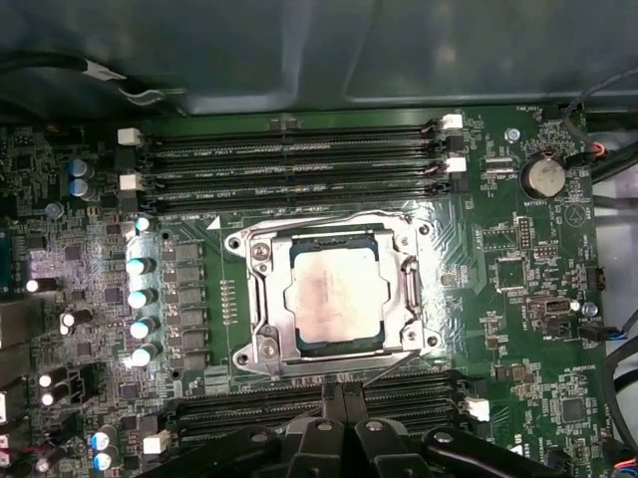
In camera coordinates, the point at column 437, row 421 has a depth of 196mm.
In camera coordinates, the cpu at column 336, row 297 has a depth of 189mm.
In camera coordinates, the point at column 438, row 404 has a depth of 197mm.
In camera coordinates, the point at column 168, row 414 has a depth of 174mm.
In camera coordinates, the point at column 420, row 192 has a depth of 201mm.
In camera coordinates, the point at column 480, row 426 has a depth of 184mm.
